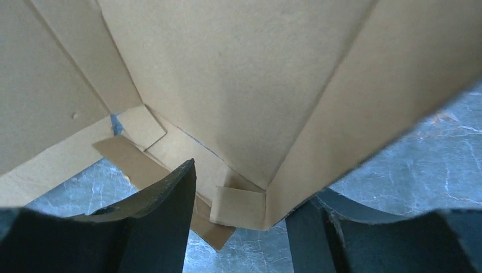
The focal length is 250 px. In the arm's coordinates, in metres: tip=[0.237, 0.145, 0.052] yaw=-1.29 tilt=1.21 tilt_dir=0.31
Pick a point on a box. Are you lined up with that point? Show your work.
Box: pixel (270, 88)
Where the gripper would land if it went straight down: (240, 172)
Offset right in the picture ~ 0.019 m
Offset up in the picture ~ 0.016 m
Picture right, in the arm's axes = (cos(yaw), sin(yaw)) = (cos(-1.29), sin(-1.29)) = (0.277, -0.961)
Picture up, in the arm's axes = (-sin(yaw), cos(yaw)) = (0.961, 0.277)
Move = offset right * picture right + offset up * picture up = 0.019 * (0.277, -0.961) + 0.016 * (0.961, 0.277) = (0.021, -0.014) m
New position = tip + move = (0.237, 0.145) + (0.021, -0.014) = (0.258, 0.131) m
Length of the move = sqrt(0.021**2 + (-0.014)**2) = 0.025 m
Lined up (within 0.02 m)? 0.025 >= 0.02, so no
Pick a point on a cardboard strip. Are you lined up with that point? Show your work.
Cardboard strip: pixel (73, 154)
Where the gripper would land if it went straight down: (240, 172)
Offset right in the picture ~ -0.140 m
Offset up in the picture ~ 0.020 m
Picture right, in the arm's axes = (cos(yaw), sin(yaw)) = (cos(-1.29), sin(-1.29)) = (0.277, -0.961)
Picture up, in the arm's axes = (-sin(yaw), cos(yaw)) = (0.961, 0.277)
Move = offset right * picture right + offset up * picture up = -0.140 * (0.277, -0.961) + 0.020 * (0.961, 0.277) = (-0.020, 0.140) m
New position = tip + move = (0.237, 0.145) + (-0.020, 0.140) = (0.217, 0.285) m
Length of the move = sqrt((-0.020)**2 + 0.140**2) = 0.141 m
Lined up (within 0.02 m)? 0.141 >= 0.02, so no
